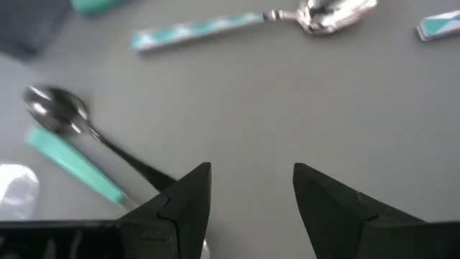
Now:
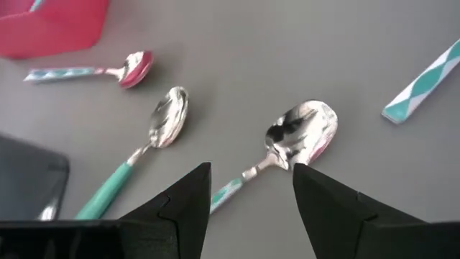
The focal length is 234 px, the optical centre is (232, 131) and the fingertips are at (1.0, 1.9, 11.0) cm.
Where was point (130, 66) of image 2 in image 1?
out of view
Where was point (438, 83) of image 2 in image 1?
out of view
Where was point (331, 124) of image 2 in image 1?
[366, 7]
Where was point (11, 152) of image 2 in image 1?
out of view
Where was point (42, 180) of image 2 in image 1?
out of view
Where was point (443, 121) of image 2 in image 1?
out of view
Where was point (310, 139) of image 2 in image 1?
[340, 13]
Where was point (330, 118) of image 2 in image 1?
[368, 2]
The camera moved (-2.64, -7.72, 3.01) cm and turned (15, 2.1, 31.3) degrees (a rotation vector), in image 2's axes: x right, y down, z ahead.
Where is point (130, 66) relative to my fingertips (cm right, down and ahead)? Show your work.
Same point in image 1: out of view, so can't triangulate
Estimated depth ≈ 23.9 cm
Right of the camera = (x - centre x) * depth / focal length = (130 - 232) * 23.9 / 234 = -10.4 cm
Down from the camera = (y - centre y) * depth / focal length = (66 - 131) * 23.9 / 234 = -6.6 cm
Offset = (right, down, depth) - fingertips = (-10.4, -6.6, 23.9) - (1.0, 1.9, 11.0) = (-11.4, -8.5, 12.9) cm
Would the fingertips close on that exact spot? no
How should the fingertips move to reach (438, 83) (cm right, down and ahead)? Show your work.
Same point in image 1: out of view, so can't triangulate
Estimated depth ≈ 15.8 cm
Right of the camera ≈ 14.1 cm
Down from the camera ≈ -3.3 cm
Offset = (right, down, depth) - fingertips = (14.1, -3.3, 15.8) - (1.0, 1.9, 11.0) = (13.1, -5.2, 4.8) cm
Would the fingertips close on that exact spot? no
